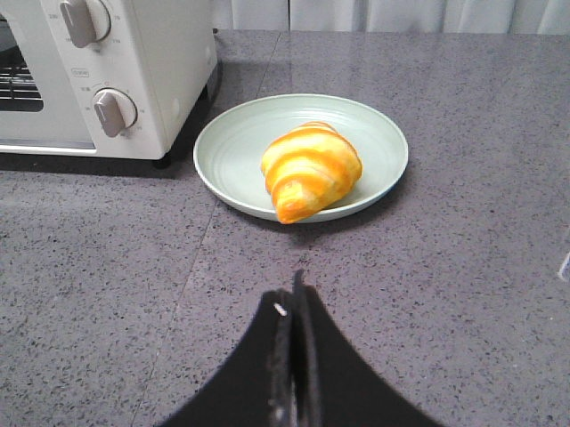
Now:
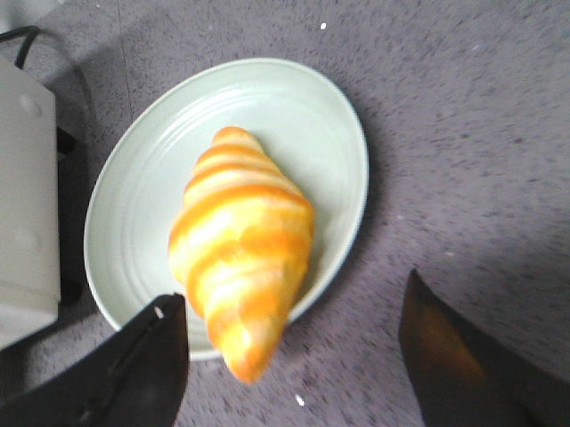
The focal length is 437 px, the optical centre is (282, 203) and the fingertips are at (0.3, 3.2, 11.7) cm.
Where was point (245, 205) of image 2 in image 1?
[333, 140]
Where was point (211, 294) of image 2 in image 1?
[291, 168]
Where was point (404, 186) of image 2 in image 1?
[414, 203]
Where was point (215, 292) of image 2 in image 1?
[293, 168]
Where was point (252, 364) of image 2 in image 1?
[294, 210]
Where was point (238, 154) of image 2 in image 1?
[332, 130]
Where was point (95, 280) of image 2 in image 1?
[197, 155]
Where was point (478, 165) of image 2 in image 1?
[463, 211]
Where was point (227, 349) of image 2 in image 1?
[284, 195]
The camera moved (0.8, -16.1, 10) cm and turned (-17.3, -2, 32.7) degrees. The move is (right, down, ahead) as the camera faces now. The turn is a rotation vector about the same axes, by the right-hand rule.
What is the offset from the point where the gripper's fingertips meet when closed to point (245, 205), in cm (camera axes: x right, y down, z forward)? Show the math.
Same point in image 1: (333, 140)
Lens distortion: small
Without the rotation = (333, 140) rotated by (17.3, 2, -32.7) degrees = (268, -23)
Parallax in y = -23 − 205 = -228 px
Pixels from centre = -23 − 203 = -226 px
Depth = (focal length × move down − pixels from centre × move ahead) ÷ parallax = (437 × (-16.1) − (-226) × 10) ÷ (-228) = (-7035.7 − (-2260)) ÷ (-228) = -4775.7 ÷ (-228) = 20.9 cm
Right of the camera = (x − centre x) × depth ÷ focal length = (245 − 282) × 20.9 ÷ 437 = -1.8 cm
Down from the camera = (y − centre y) × depth ÷ focal length = (205 − 203) × 20.9 ÷ 437 = 0.1 cm
Offset = (right, down, depth) − fingertips = (-1.8, 0.1, 20.9) − (0.3, 3.2, 11.7) = (-2.1, -3.1, 9.2) cm
Between the fingers? no
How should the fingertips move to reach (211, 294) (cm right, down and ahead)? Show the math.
Same point in image 1: (291, 168)
Lens distortion: small
Without the rotation = (291, 168) rotated by (17.3, 2, -32.7) degrees = (246, 31)
Parallax in y = 31 − 294 = -263 px
Pixels from centre = 31 − 203 = -172 px
Depth = (focal length × move down − pixels from centre × move ahead) ÷ parallax = (437 × (-16.1) − (-172) × 10) ÷ (-263) = (-7035.7 − (-1720)) ÷ (-263) = -5315.7 ÷ (-263) = 20.2 cm
Right of the camera = (x − centre x) × depth ÷ focal length = (211 − 282) × 20.2 ÷ 437 = -3.3 cm
Down from the camera = (y − centre y) × depth ÷ focal length = (294 − 203) × 20.2 ÷ 437 = 4.2 cm
Offset = (right, down, depth) − fingertips = (-3.3, 4.2, 20.2) − (0.3, 3.2, 11.7) = (-3.6, 1.0, 8.5) cm
Between the fingers? no
